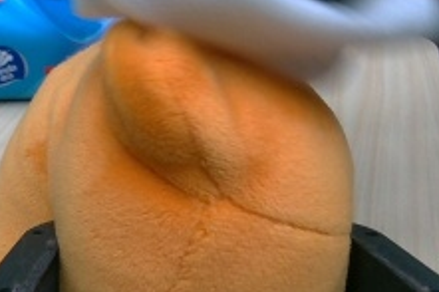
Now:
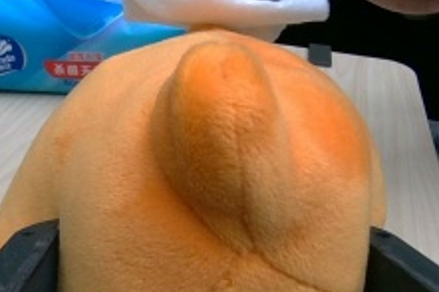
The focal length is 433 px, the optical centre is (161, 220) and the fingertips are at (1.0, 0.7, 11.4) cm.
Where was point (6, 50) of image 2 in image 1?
[8, 60]
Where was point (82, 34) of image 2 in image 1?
[79, 38]
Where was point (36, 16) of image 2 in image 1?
[34, 24]
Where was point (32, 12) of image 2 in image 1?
[29, 21]
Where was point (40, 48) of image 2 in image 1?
[40, 55]
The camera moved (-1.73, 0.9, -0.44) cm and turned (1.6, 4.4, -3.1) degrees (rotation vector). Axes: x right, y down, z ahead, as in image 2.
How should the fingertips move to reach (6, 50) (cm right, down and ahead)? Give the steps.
In image 1: (8, 60)
Lens distortion: small
Without the rotation = (8, 60) rotated by (-1.6, -4.4, 3.1) degrees = (-20, 60)
Disparity in x = -20 - 6 = -26 px
Pixels from centre = -20 - 161 = -181 px
Depth = (focal length * move right - pixels from centre * move ahead) / disparity = (433 * (-1.73) - (-181) * (-0.44)) / (-26) = (-749.09 - 79.64) / (-26) = -828.73 / (-26) = 31.9 cm
Right of the camera ~ -11.4 cm
Down from the camera ~ -12.7 cm
Offset = (right, down, depth) - fingertips = (-11.4, -12.7, 31.9) - (1.0, 0.7, 11.4) = (-12.4, -13.4, 20.5) cm
Between the fingers? no
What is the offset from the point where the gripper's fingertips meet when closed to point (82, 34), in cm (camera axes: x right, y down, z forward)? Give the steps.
In image 1: (79, 38)
Lens distortion: small
Without the rotation = (79, 38) rotated by (-1.6, -4.4, 3.1) degrees = (55, 44)
Disparity in x = 55 - 82 = -27 px
Pixels from centre = 55 - 161 = -106 px
Depth = (focal length * move right - pixels from centre * move ahead) / disparity = (433 * (-1.73) - (-106) * (-0.44)) / (-27) = (-749.09 - 46.64) / (-27) = -795.73 / (-27) = 29.5 cm
Right of the camera = (x - centre x) * depth / focal length = (82 - 161) * 29.5 / 433 = -5.4 cm
Down from the camera = (y - centre y) * depth / focal length = (34 - 220) * 29.5 / 433 = -12.7 cm
Offset = (right, down, depth) - fingertips = (-5.4, -12.7, 29.5) - (1.0, 0.7, 11.4) = (-6.4, -13.4, 18.1) cm
Between the fingers? no
